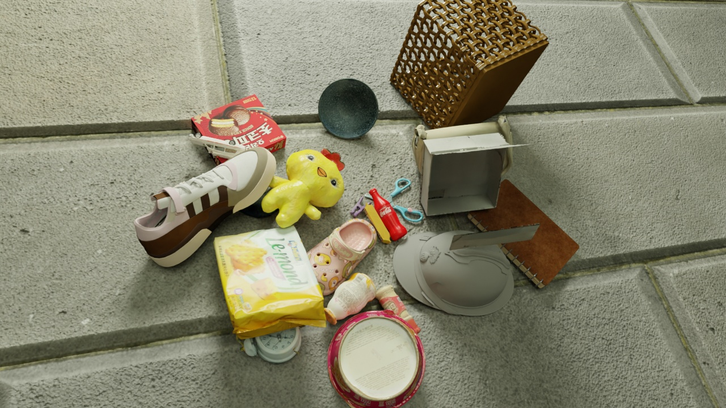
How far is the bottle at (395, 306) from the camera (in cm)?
99.7
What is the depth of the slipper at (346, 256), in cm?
101.4
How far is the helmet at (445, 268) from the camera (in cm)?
103.8
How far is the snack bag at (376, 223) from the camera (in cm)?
108.3
